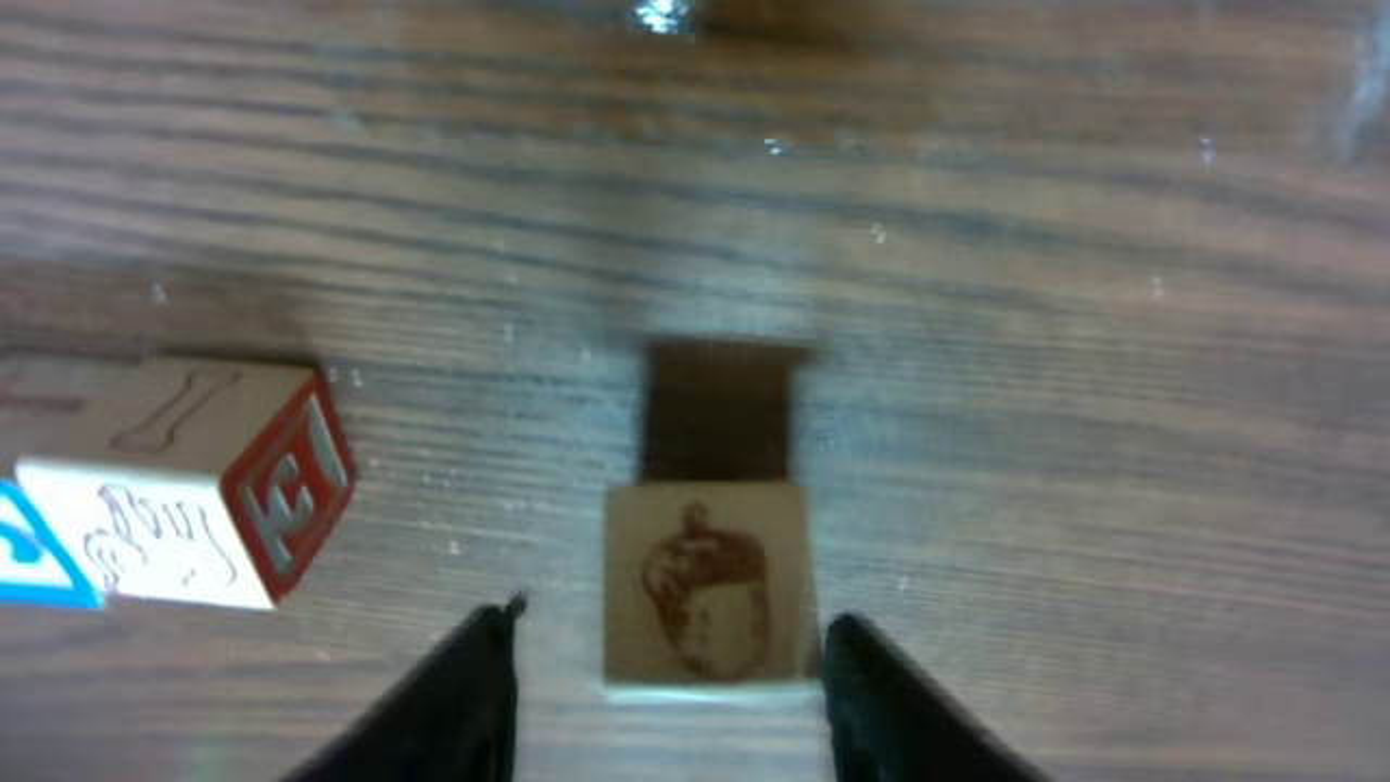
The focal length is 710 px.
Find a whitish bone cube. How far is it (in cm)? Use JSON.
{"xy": [190, 481], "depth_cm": 9.9}
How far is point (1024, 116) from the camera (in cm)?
8.8
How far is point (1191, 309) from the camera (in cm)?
10.2
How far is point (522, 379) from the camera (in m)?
0.120
